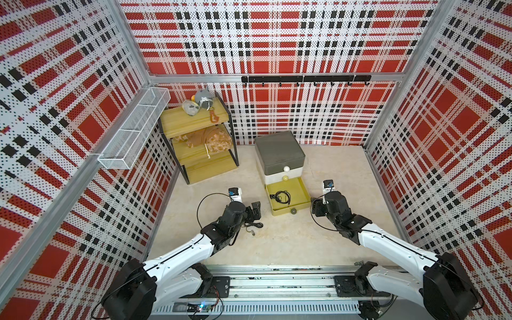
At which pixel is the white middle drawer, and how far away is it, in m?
(297, 173), 0.969 m
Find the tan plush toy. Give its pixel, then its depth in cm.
(217, 139), 90.0 cm
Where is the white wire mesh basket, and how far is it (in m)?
(122, 151), 0.701 m
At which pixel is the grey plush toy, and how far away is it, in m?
(204, 97), 0.873 m
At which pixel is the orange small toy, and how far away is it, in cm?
(214, 119), 87.2 cm
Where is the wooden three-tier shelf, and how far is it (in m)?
(202, 145), 0.967 m
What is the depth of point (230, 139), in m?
0.949
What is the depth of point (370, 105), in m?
1.058
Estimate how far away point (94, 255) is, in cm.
63.5
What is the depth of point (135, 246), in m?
0.832
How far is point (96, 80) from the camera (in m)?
0.652
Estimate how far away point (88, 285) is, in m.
0.613
